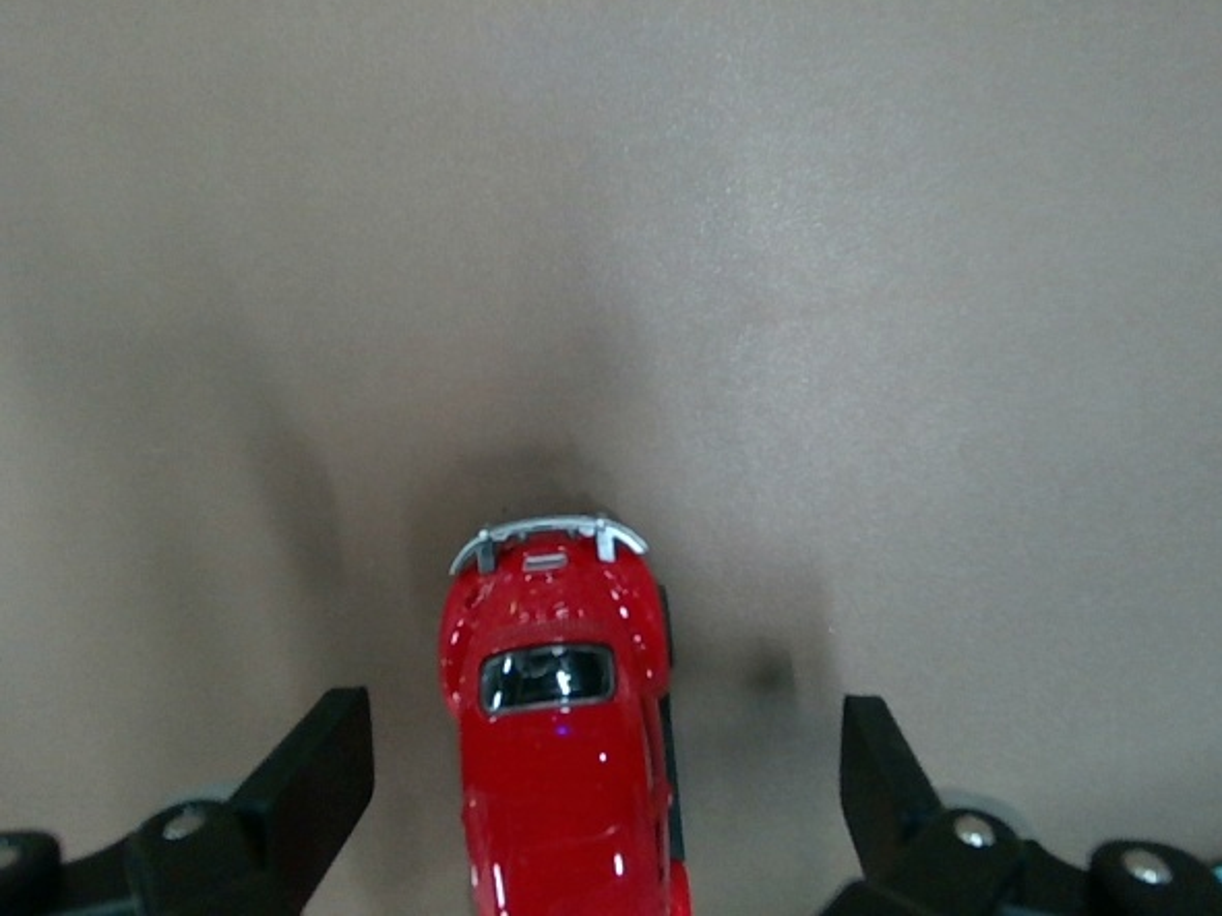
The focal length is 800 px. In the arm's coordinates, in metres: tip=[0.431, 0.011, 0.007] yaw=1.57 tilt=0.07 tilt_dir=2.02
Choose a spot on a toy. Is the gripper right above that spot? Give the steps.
Toy: pixel (553, 646)
Spot straight below the gripper: (614, 714)
Gap right in the image ≈ -0.011 m
Gap up in the image ≈ 0.021 m
Image right, in the arm's axes = (cos(yaw), sin(yaw)) = (cos(1.57), sin(1.57)) = (0.001, 1.000)
Image up, in the arm's axes = (-sin(yaw), cos(yaw)) = (-1.000, 0.001)
Move = gap right × image right + gap up × image up = -0.011 × (0.001, 1.000) + 0.021 × (-1.000, 0.001) = (-0.021, -0.011) m
New position = tip + move = (0.431, 0.011) + (-0.021, -0.011) = (0.410, 0.000) m
Distance to move = √((-0.021)² + (-0.011)²) = 0.024 m
Lined up (within 0.02 m)? 0.024 ≥ 0.02, so no
